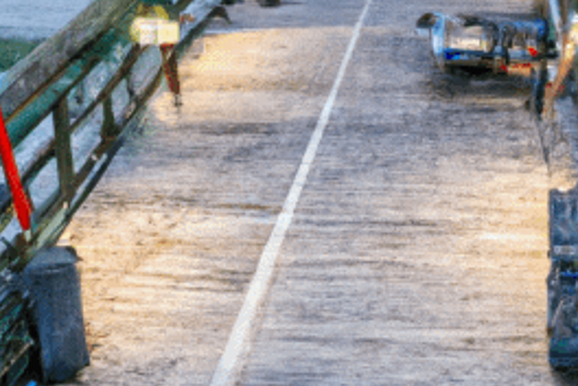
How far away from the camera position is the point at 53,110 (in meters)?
14.0

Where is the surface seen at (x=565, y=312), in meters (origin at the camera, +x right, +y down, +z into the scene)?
(2.22, 0.96, 9.94)

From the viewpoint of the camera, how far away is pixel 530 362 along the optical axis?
10.3 meters

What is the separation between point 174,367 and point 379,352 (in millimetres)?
1739

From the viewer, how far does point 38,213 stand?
12672mm

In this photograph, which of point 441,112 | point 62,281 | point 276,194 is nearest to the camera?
point 62,281

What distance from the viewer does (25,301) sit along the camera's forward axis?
981 centimetres

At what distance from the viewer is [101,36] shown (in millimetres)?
16006

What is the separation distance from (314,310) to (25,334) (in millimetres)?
2791

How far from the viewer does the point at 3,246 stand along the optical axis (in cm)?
1038

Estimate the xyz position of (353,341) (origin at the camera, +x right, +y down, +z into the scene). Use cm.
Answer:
(56, 129, 1089)

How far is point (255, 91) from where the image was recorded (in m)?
18.7

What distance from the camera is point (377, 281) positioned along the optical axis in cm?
1210

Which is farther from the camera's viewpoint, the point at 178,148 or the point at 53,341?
the point at 178,148

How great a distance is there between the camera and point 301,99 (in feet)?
59.7

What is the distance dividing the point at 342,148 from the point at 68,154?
3783 mm

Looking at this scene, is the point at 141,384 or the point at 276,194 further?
the point at 276,194

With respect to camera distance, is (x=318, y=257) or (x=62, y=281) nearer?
(x=62, y=281)

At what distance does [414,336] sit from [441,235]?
2407mm

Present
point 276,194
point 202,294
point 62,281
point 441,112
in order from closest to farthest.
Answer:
point 62,281, point 202,294, point 276,194, point 441,112

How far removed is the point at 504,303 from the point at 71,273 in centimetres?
403

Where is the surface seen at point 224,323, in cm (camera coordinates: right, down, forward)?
(-57, 117, 1127)

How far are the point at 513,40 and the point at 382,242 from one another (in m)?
6.44
